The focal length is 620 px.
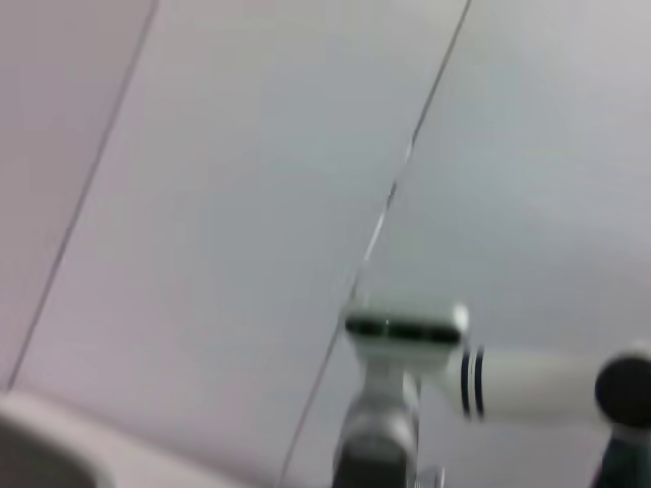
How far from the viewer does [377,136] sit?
809 mm

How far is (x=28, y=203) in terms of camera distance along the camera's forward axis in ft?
2.617

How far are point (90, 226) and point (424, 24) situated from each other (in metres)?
0.508

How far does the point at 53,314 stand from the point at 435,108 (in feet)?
1.881

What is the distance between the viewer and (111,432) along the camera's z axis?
76.2cm

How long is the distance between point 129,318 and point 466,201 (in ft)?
1.551

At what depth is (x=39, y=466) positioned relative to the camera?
0.327 metres

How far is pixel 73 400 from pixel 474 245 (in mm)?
571

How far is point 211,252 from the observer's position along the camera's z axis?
82.7 centimetres

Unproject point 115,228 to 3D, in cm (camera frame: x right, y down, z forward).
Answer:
(-26.9, -2.6, 82.4)

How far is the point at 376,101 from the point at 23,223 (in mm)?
480

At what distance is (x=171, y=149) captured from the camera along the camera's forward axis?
0.814m

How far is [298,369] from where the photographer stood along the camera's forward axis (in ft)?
2.741

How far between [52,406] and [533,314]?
620 millimetres

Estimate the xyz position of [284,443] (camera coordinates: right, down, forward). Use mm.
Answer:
(-47, 265, 842)

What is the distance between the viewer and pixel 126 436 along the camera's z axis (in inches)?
30.27

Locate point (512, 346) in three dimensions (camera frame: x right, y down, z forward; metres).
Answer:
(0.254, 0.129, 0.820)

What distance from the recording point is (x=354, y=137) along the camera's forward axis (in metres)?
0.810
